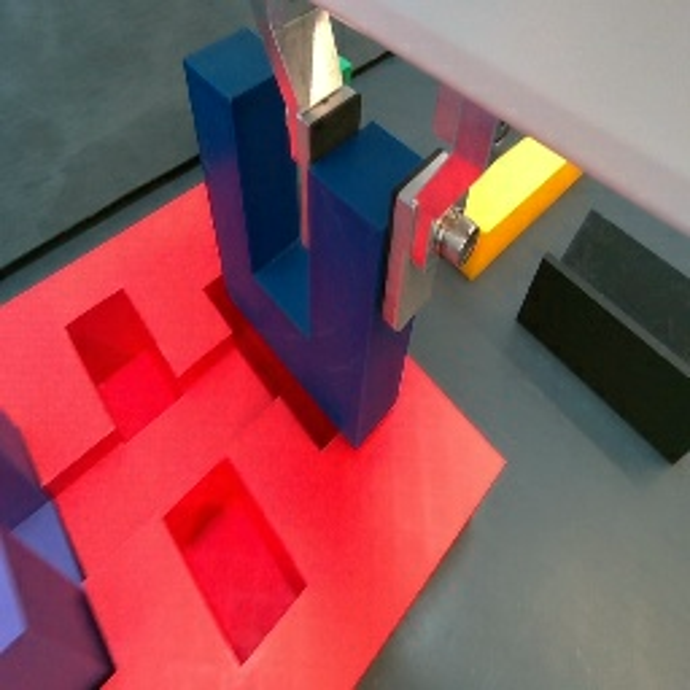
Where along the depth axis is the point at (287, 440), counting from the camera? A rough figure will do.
Looks like 20 cm.
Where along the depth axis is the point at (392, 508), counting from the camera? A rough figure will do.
Looks like 19 cm.
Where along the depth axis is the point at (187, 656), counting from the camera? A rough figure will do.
Looks like 16 cm.
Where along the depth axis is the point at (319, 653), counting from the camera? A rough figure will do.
Looks like 16 cm.
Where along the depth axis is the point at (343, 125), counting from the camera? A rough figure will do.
Looks like 13 cm.
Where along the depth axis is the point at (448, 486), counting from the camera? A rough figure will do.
Looks like 20 cm.
